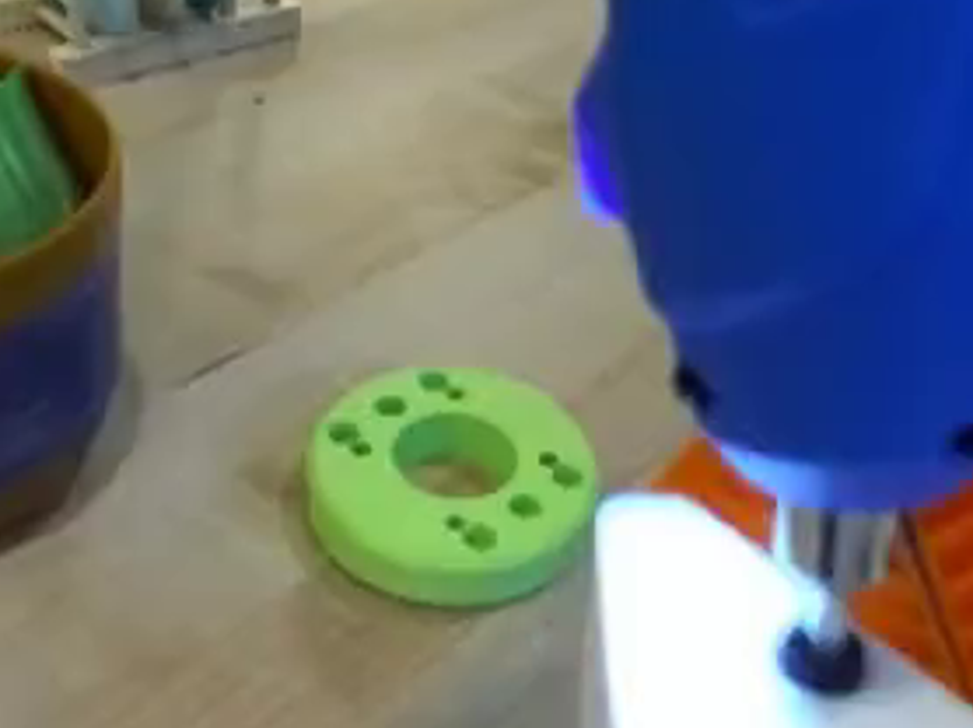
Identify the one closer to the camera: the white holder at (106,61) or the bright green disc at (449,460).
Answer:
That's the bright green disc.
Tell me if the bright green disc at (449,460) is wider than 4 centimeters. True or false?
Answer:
True.
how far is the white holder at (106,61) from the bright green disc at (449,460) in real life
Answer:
Around 288 millimeters.
